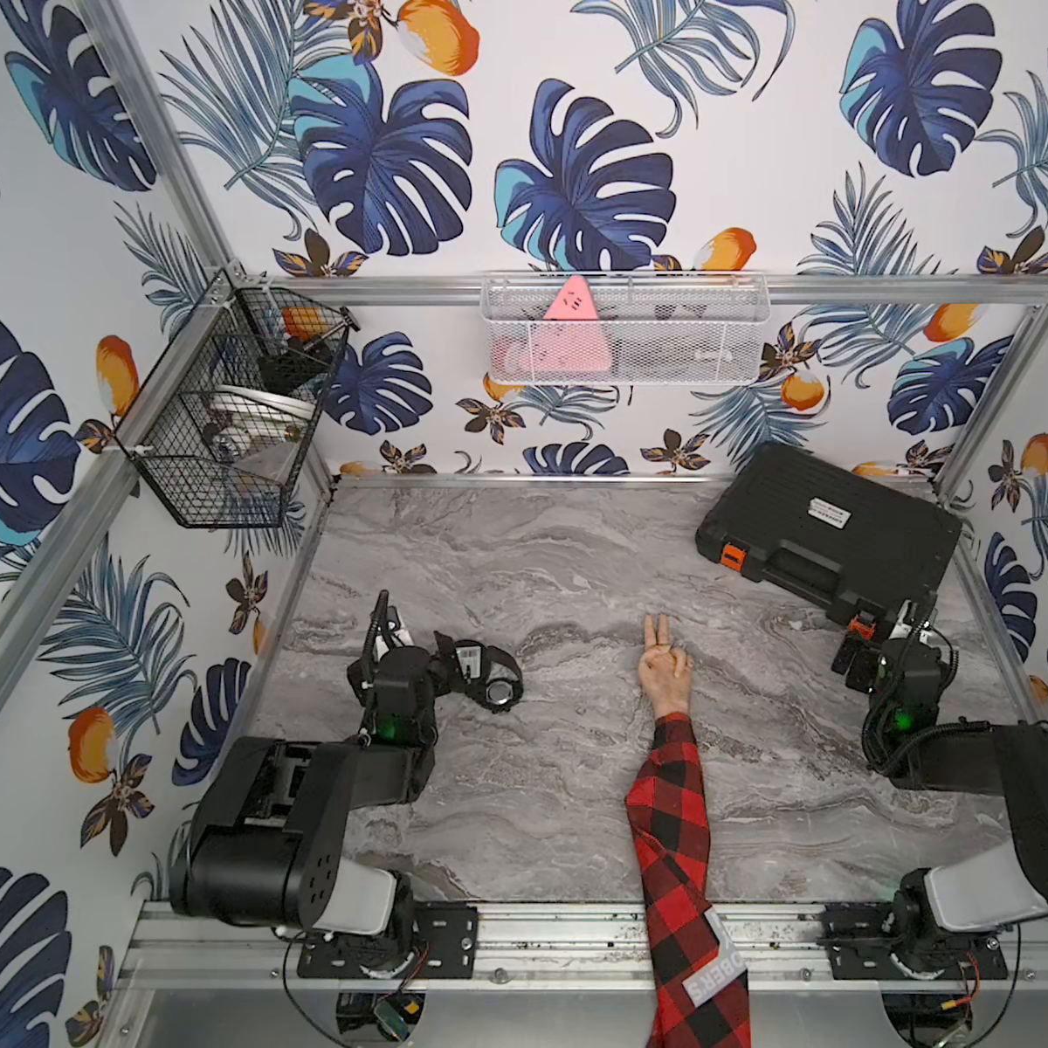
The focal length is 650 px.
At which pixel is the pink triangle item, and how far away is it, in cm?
(572, 329), 93.8 cm
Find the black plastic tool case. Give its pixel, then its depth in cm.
(864, 548), 105.9 cm
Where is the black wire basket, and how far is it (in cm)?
(216, 433), 85.4 cm
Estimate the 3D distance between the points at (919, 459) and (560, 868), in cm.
98.9
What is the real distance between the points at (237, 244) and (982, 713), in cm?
125.3
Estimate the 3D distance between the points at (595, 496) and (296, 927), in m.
0.886
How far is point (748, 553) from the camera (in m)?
1.060
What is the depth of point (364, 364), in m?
1.085
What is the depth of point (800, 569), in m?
1.052
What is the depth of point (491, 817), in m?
0.859
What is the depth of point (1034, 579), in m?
1.022
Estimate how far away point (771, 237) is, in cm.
91.6
